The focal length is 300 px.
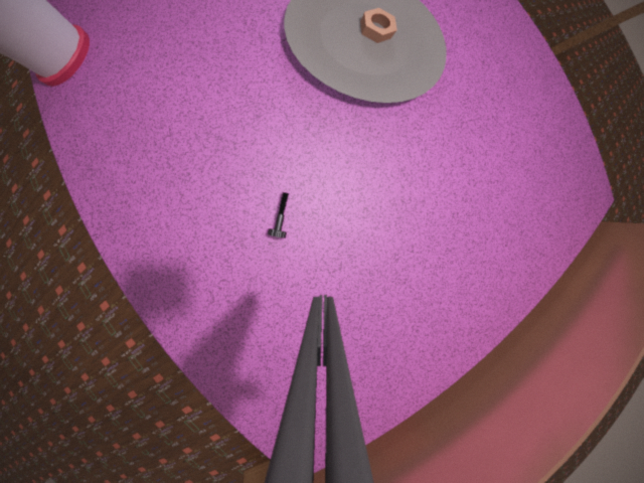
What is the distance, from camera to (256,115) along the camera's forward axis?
29.3 centimetres

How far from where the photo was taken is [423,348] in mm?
342

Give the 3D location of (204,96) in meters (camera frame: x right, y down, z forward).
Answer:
(-0.128, -0.159, 0.282)

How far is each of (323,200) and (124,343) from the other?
4.428ft

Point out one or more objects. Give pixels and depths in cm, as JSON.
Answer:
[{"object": "bolt", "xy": [280, 218], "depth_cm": 29.2}, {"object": "plate", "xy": [363, 58], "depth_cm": 30.1}, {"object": "nut", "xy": [378, 19], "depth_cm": 29.2}]

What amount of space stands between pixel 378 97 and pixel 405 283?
210 mm

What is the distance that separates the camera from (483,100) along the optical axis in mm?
333

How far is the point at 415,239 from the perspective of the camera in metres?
0.329

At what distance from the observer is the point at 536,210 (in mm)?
358

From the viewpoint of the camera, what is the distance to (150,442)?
117.5 cm

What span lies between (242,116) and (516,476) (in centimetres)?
51.5

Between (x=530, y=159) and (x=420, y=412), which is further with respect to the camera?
(x=420, y=412)

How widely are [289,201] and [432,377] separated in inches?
11.40

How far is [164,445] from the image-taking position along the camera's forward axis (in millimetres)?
1189

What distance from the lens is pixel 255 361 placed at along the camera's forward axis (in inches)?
12.26

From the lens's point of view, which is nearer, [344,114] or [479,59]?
[344,114]

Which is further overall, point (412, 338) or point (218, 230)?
point (412, 338)

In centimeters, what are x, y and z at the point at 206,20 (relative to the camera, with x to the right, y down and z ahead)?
(-14.0, -26.8, 27.2)
